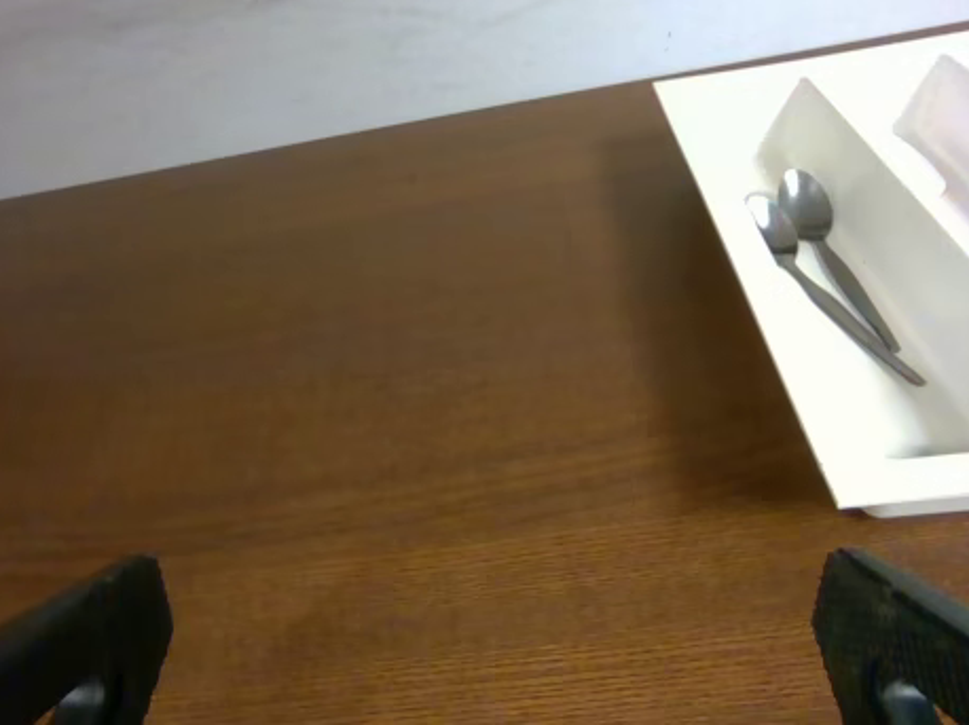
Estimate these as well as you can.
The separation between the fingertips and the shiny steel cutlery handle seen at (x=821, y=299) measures 0.297 m.
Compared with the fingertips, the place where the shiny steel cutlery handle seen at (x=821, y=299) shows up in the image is higher.
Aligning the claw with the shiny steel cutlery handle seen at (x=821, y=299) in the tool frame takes 0.160 m to the right and 0.056 m down.
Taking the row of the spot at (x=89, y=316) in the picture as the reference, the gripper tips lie below it.
